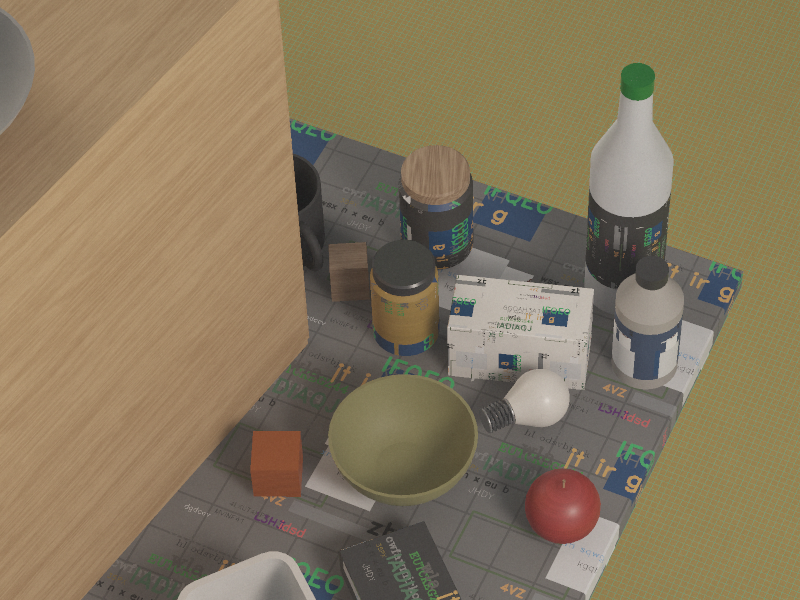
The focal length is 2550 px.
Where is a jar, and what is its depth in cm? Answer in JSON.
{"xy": [437, 203], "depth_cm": 242.2}
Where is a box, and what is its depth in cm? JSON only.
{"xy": [519, 330], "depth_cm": 236.1}
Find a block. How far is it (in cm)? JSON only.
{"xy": [276, 463], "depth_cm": 231.8}
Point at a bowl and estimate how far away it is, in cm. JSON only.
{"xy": [403, 439], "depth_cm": 237.8}
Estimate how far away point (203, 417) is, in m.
2.33
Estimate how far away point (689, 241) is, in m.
3.41
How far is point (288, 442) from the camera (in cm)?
233.2
